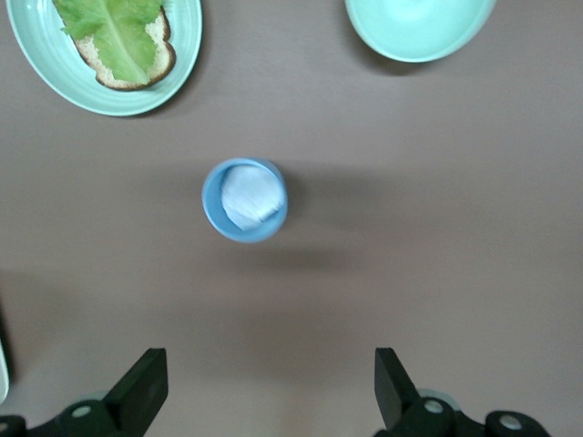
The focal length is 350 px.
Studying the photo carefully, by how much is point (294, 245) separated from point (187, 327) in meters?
0.197

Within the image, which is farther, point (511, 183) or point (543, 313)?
point (543, 313)

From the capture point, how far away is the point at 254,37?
1.277ft

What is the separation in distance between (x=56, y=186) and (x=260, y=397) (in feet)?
1.334

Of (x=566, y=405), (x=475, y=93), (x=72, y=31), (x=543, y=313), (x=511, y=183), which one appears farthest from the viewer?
(x=566, y=405)

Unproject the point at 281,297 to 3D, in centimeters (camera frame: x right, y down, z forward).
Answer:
(-1.7, 10.1, 47.9)

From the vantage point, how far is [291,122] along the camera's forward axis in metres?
0.414

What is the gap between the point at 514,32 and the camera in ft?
1.250

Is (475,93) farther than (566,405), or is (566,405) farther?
(566,405)

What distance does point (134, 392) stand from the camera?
0.395 ft

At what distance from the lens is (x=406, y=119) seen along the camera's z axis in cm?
41.0

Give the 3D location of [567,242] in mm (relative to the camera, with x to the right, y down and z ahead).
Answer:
(349, 26, 447)

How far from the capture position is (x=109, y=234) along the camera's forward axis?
18.12 inches

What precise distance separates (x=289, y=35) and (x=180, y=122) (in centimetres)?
15.9

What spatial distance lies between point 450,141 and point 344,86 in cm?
14.1

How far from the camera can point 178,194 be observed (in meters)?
0.442

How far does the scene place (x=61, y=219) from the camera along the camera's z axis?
17.96 inches
